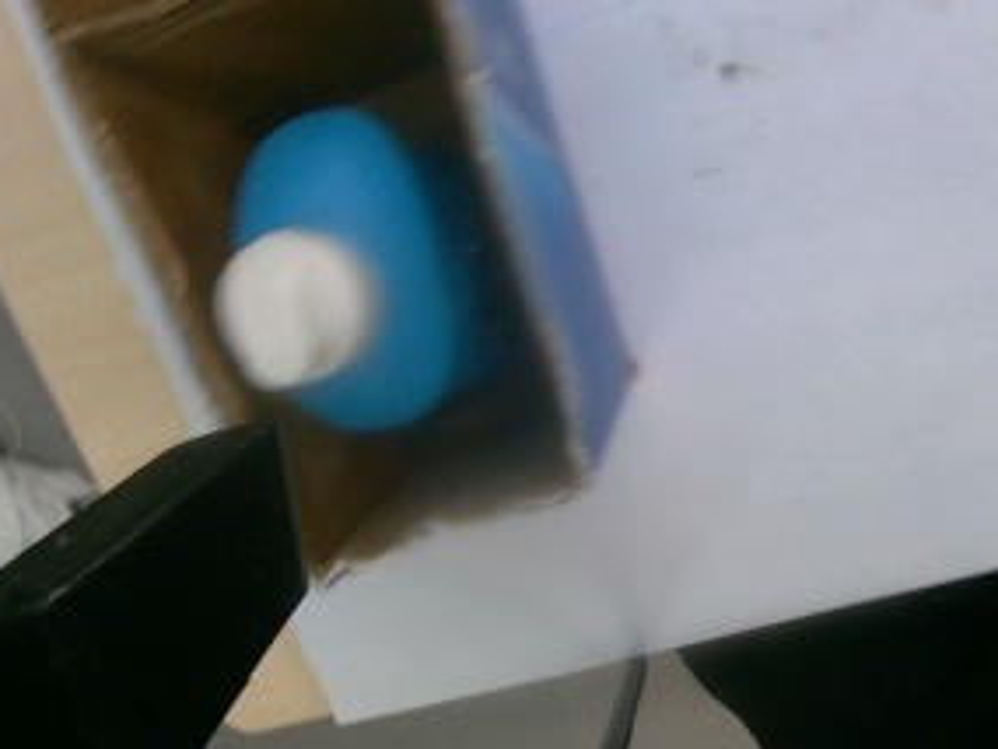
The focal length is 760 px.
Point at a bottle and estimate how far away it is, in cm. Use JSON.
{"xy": [362, 278], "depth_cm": 17.2}
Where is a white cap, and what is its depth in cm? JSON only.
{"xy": [302, 309], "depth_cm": 15.8}
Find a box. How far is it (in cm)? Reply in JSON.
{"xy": [555, 316], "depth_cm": 20.4}
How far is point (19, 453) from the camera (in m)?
1.130
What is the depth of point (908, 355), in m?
0.346
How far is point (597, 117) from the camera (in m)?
0.331
